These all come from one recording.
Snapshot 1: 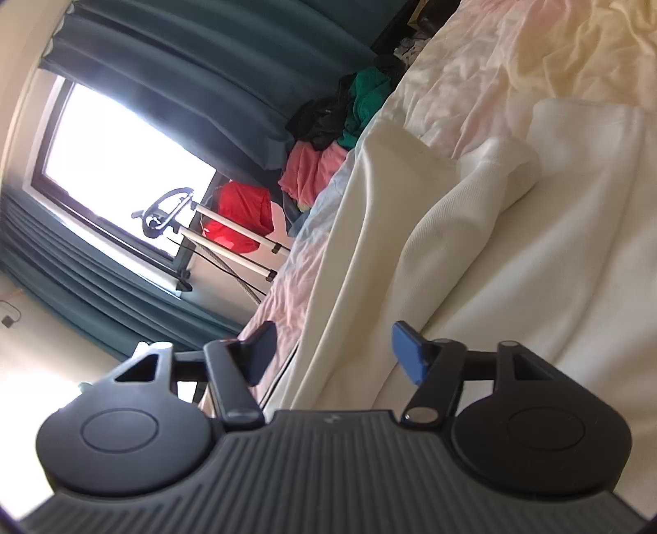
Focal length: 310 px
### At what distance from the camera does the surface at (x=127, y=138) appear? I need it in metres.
Around 1.38 metres.

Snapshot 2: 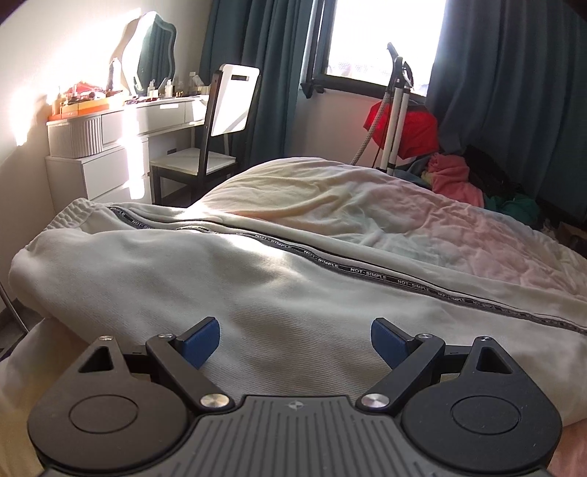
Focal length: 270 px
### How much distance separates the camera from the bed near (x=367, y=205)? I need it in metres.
Around 0.52 metres.

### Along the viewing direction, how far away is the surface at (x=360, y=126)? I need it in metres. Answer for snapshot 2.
Around 1.58 metres.

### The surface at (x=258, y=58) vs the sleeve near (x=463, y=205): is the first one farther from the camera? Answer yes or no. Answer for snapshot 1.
Yes.

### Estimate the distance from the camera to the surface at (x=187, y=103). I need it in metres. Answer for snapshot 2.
Around 1.15 metres.

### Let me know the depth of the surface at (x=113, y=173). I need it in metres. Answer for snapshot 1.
Around 1.45 metres.

